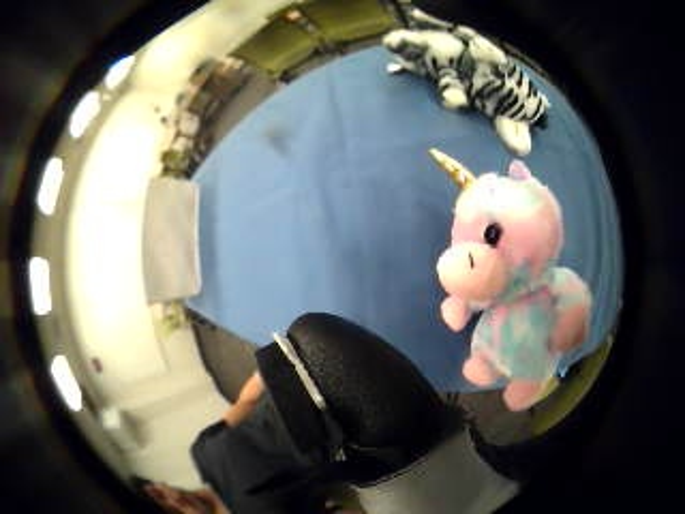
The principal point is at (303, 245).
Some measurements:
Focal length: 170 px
The spot at [420, 348] vs the spot at [245, 292], which is nearer the lens?
A) the spot at [245, 292] B) the spot at [420, 348]
B)
What's the 3D distance the spot at [176, 270] to the spot at [245, 292]?
A) 23.7 centimetres B) 46.2 centimetres
A)
What's the depth of the spot at [176, 270] in this frame?
A) 21.7 centimetres B) 35.8 centimetres C) 59.1 centimetres
B)
Depth check: which is nearer the camera, the spot at [416, 230] or the spot at [227, 185]?
A) the spot at [227, 185] B) the spot at [416, 230]
B)
Compute the norm of the vector from the spot at [416, 230] to the spot at [446, 193].
A) 4.5 centimetres B) 6.4 centimetres C) 13.0 centimetres D) 9.1 centimetres
A)
Between the spot at [227, 185] and the spot at [420, 348], how far is it?
A) 78.8 centimetres B) 41.5 centimetres
B)
Camera distance of the spot at [414, 110]?
A) 12.4 centimetres B) 26.3 centimetres
A)
